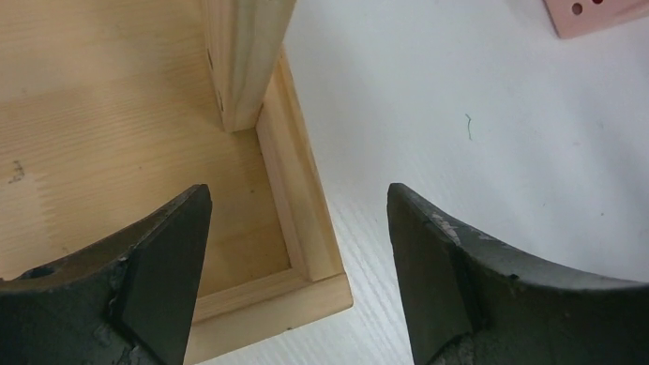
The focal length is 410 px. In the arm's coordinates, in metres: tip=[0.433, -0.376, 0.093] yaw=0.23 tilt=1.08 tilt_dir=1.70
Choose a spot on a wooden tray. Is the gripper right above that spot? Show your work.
Wooden tray: pixel (61, 122)
Where the gripper would land: (285, 197)
Offset right in the image ≈ -0.110 m
Offset up in the image ≈ 0.040 m
Image right, in the arm's axes = (cos(yaw), sin(yaw)) = (cos(0.23), sin(0.23)) = (0.974, 0.228)
Image up, in the arm's axes = (-sin(yaw), cos(yaw)) = (-0.228, 0.974)
Move = offset right · image right + offset up · image up = -0.110 · (0.974, 0.228) + 0.040 · (-0.228, 0.974) = (-0.116, 0.014) m
New position = tip + move = (0.433, -0.376) + (-0.116, 0.014) = (0.317, -0.362) m
Length of the move = √((-0.116)² + 0.014²) = 0.117 m
Lined up (within 0.02 m)? 0.117 ≥ 0.02, so no
